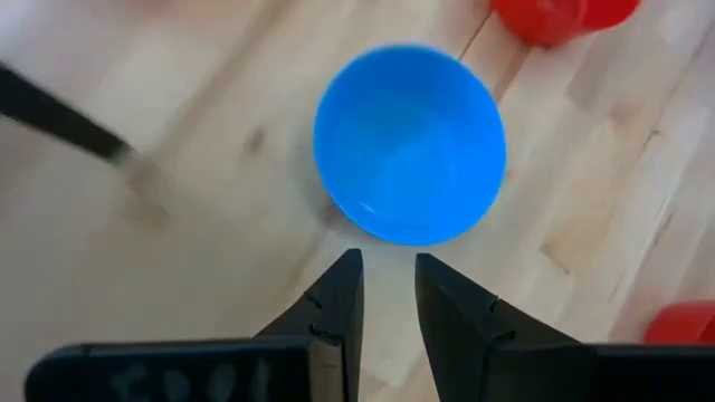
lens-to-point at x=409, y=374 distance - 10 inches.
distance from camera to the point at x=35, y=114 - 5 inches.
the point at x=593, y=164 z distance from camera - 12 inches.
